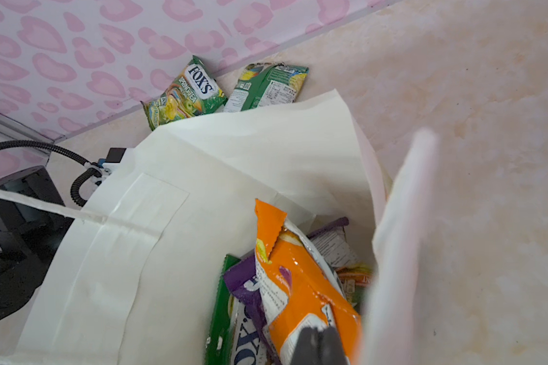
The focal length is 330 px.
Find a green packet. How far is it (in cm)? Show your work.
Location: (268, 83)
Opposite edges: (234, 89), (306, 77)
Size in the image = sqrt((306 - 234)^2 + (89 - 77)^2) = 73 px
Real size ≈ 12.1 cm
Distance = focal length * real size / size in the image = 330 * 12.1 / 73 = 54.7 cm
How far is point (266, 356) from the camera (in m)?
0.28
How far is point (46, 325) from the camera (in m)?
0.18
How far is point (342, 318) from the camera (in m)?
0.20
